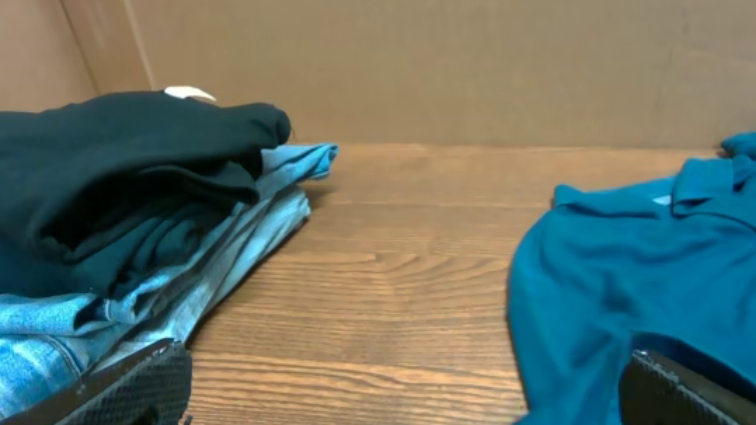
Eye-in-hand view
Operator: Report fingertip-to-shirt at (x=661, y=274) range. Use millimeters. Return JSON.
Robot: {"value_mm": 339}
